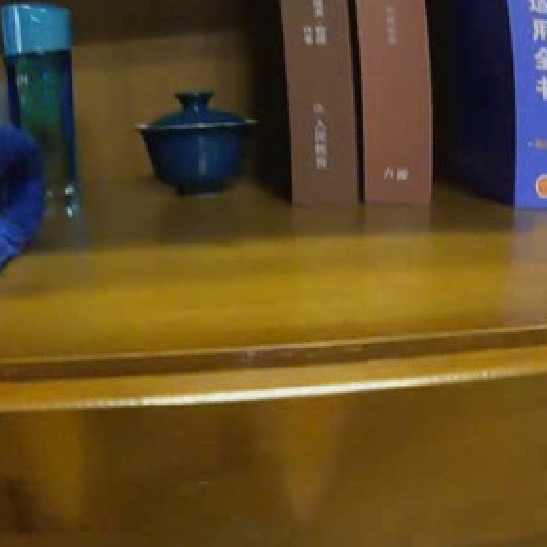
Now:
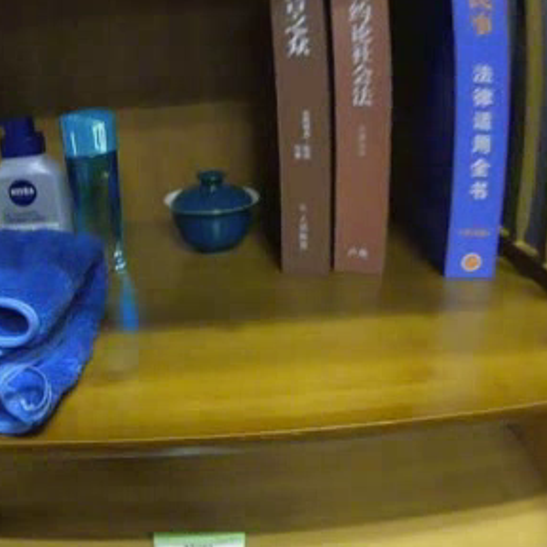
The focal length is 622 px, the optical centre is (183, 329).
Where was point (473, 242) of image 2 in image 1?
out of view
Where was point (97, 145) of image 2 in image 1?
[45, 40]
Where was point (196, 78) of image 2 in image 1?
[181, 8]
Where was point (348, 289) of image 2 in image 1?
[385, 219]
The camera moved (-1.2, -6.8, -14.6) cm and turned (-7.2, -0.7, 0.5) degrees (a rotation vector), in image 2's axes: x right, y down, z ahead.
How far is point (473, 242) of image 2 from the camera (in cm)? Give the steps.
Match in image 1: out of view, so can't triangulate
Depth by eye: about 41.2 cm
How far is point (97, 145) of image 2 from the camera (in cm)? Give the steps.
Match in image 1: (45, 40)
Lens distortion: too large to triangulate
Depth by eye: about 42.6 cm
